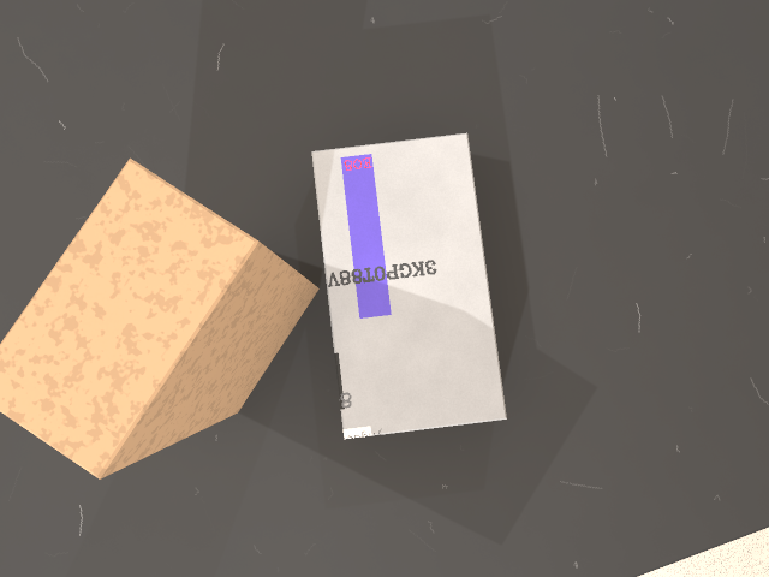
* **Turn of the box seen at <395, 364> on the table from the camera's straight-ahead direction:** 5°
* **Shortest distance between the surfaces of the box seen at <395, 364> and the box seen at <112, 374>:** 0.7 cm
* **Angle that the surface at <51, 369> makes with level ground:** 0°
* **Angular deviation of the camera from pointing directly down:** 5°
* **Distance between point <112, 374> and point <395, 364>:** 14.2 cm
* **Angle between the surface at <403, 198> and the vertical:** 90°
